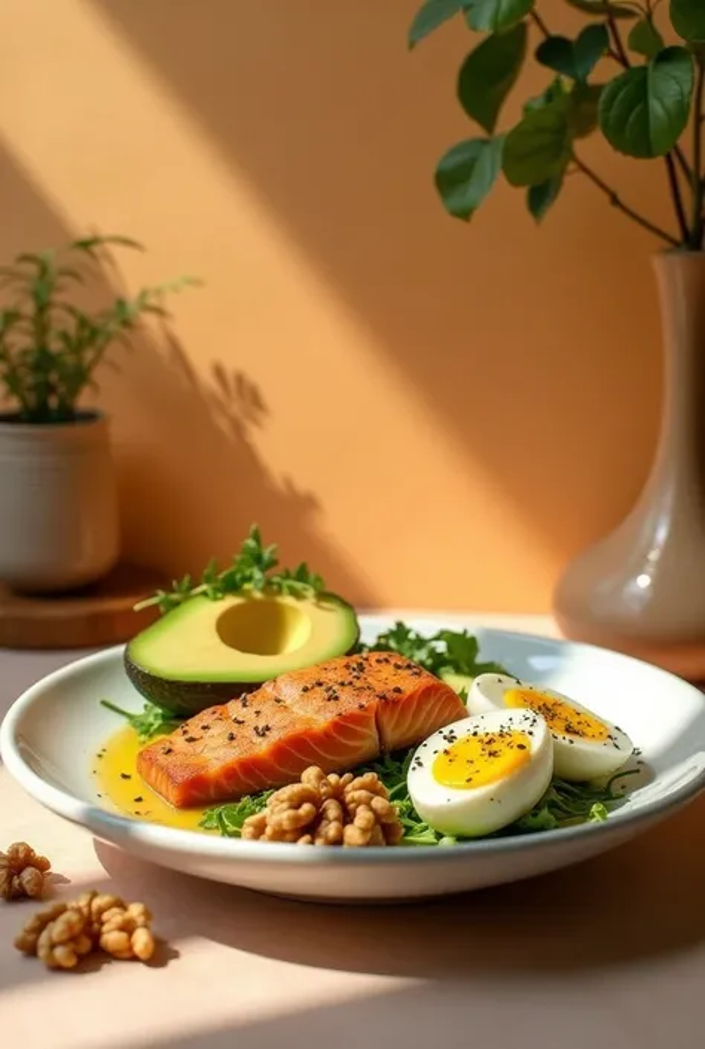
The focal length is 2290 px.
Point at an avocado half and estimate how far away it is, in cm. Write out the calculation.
Pixel: (235, 645)
Edges: (128, 671), (354, 615)
Size in the image = √((354 - 128)² + (671 - 615)²) = 233 px
True size ≈ 8.6 cm
Distance from the camera = focal length · true size / size in the image = 2290 · 8.6 / 233 = 84.5 cm
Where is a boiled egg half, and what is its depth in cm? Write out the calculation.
Pixel: (564, 723)
Edges: (475, 679), (623, 764)
Size in the image = √((623 - 475)² + (764 - 679)²) = 171 px
True size ≈ 5.8 cm
Distance from the camera = focal length · true size / size in the image = 2290 · 5.8 / 171 = 77.7 cm
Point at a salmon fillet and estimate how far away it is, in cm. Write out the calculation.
Pixel: (298, 729)
Edges: (140, 774), (446, 685)
Size in the image = √((446 - 140)² + (774 - 685)²) = 319 px
True size ≈ 10.7 cm
Distance from the camera = focal length · true size / size in the image = 2290 · 10.7 / 319 = 76.8 cm
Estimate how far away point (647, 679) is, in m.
0.834
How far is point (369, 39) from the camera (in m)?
0.979
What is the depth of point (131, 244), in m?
1.026
